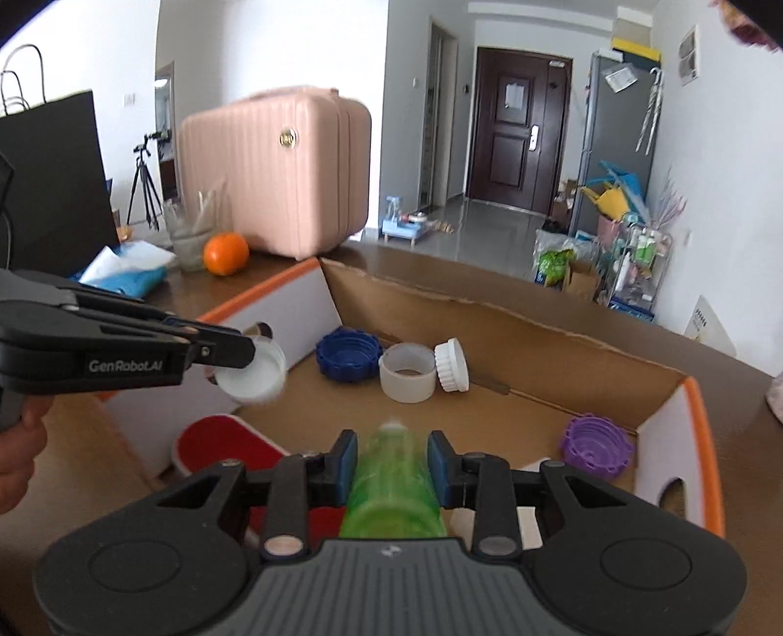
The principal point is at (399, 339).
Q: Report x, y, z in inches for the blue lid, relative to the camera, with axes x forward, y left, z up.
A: (11.5, 1.4, 0.0)
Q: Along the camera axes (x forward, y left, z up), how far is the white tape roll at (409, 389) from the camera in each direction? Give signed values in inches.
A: (10.4, -0.5, -1.0)
